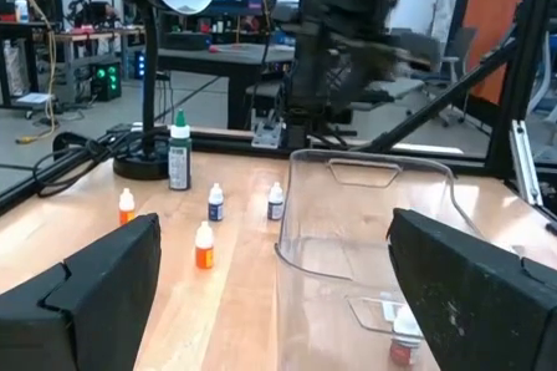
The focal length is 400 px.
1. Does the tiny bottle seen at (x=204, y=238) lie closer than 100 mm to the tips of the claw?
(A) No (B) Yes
(A)
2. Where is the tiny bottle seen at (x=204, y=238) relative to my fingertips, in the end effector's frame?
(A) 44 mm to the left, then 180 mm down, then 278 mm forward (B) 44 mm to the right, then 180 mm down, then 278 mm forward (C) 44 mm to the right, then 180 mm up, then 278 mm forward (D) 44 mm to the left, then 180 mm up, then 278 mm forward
(A)
